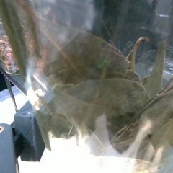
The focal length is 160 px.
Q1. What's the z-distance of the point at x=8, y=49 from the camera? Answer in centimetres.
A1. 25.1

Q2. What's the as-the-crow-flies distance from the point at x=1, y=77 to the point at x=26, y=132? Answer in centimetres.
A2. 130.9

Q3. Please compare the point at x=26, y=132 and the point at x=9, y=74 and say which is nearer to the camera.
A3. point at x=26, y=132

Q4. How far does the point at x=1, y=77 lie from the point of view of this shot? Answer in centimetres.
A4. 122.3

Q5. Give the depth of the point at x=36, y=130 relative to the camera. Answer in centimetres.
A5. 7.3

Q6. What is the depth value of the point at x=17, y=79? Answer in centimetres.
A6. 26.1

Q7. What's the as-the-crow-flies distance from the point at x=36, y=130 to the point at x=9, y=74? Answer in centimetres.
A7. 22.7

